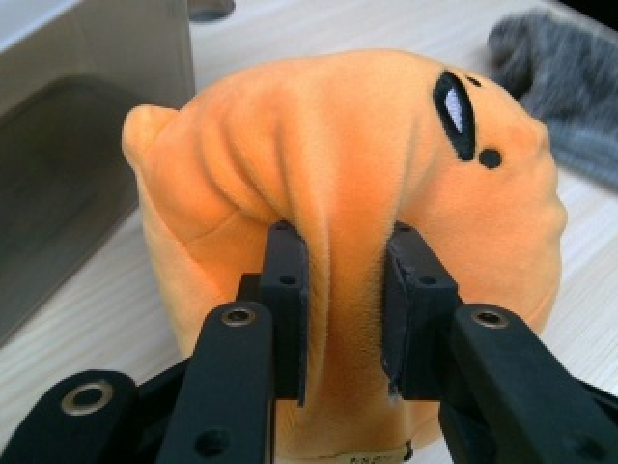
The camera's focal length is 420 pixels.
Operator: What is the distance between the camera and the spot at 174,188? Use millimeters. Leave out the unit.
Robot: 111
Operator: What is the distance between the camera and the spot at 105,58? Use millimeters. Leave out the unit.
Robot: 168
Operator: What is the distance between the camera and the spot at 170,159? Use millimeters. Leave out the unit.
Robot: 112
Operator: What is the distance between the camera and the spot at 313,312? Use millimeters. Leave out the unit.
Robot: 93
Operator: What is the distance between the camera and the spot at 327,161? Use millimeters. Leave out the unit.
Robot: 92
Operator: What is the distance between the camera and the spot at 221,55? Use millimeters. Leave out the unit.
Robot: 314
